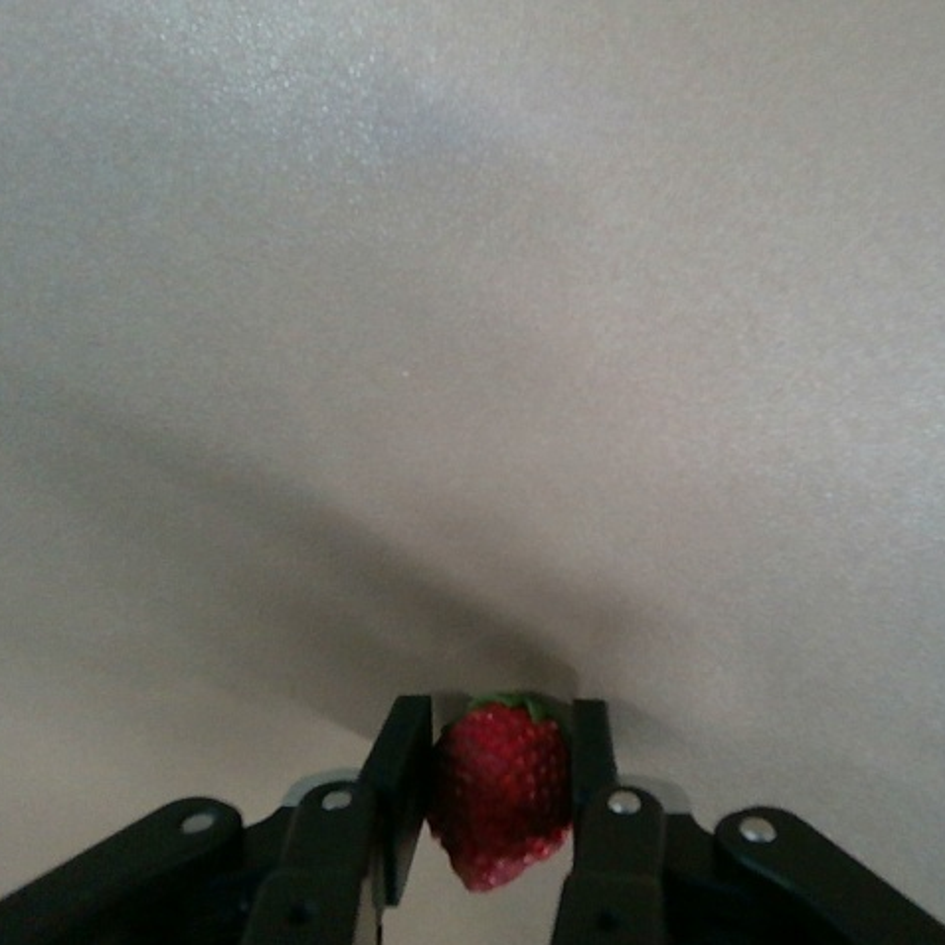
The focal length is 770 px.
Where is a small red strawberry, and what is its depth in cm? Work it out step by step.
Position in the image: (499, 793)
Edges: (494, 888), (510, 695)
Size in pixels = sqrt((510 - 494)^2 + (888 - 695)^2) = 194 px
Real size ≈ 3.5 cm
Depth = focal length * real size / size in pixels = 770 * 3.5 / 194 = 13.9 cm
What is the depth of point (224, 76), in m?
0.138
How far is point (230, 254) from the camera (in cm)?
14.5
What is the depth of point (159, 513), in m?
0.157
